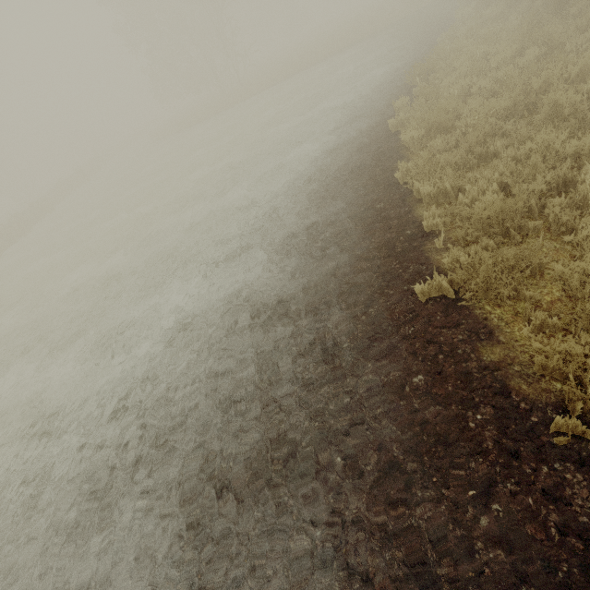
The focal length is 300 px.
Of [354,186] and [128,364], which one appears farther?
[354,186]

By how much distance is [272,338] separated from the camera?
4826 mm

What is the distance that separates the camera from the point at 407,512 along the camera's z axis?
2612 mm

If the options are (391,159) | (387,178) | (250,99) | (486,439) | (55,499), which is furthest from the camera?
(250,99)

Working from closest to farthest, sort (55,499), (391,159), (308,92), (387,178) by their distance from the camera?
(55,499) → (387,178) → (391,159) → (308,92)

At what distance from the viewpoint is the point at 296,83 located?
21882 millimetres

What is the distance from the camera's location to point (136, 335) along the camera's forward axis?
22.2 ft

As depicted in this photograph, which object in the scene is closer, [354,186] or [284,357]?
[284,357]

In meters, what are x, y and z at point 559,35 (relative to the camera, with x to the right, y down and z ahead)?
(6.32, -6.21, 7.10)

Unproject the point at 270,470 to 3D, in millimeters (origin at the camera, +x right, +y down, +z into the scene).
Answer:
(-287, 2013, 3387)

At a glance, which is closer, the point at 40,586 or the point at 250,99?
the point at 40,586

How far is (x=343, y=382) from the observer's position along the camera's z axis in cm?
373

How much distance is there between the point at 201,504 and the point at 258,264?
445 centimetres

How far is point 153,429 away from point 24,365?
21.4ft

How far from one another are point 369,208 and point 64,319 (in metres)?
9.84

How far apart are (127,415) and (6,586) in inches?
89.6

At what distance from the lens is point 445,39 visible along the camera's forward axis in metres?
11.4

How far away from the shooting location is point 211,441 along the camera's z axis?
3977 millimetres

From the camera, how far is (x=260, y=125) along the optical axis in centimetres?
1739

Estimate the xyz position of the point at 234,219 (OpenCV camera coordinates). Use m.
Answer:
(-1.87, -2.32, 9.05)
